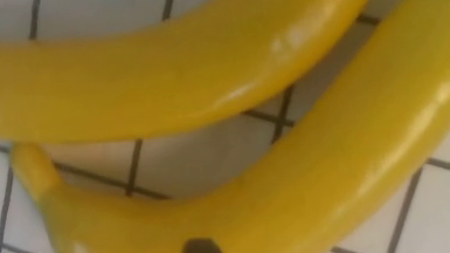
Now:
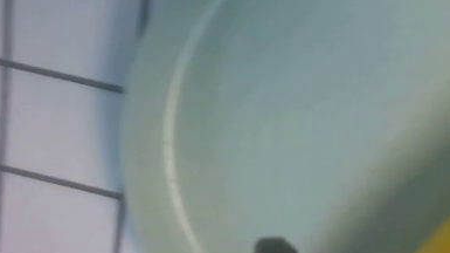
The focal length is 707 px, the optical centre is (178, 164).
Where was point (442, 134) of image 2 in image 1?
out of view
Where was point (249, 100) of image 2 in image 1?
out of view
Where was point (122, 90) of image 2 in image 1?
out of view
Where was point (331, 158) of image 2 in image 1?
out of view
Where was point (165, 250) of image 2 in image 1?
out of view
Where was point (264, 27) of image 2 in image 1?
out of view
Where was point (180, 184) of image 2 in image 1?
out of view
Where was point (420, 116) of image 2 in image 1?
out of view
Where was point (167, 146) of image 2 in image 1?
out of view
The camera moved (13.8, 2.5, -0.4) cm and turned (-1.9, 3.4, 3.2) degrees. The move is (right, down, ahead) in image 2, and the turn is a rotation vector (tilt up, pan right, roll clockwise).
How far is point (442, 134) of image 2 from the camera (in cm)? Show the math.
In image 1: out of view, so can't triangulate
Estimated depth ≈ 23.2 cm
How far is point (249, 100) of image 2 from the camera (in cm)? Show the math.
In image 1: out of view, so can't triangulate
Estimated depth ≈ 24.1 cm
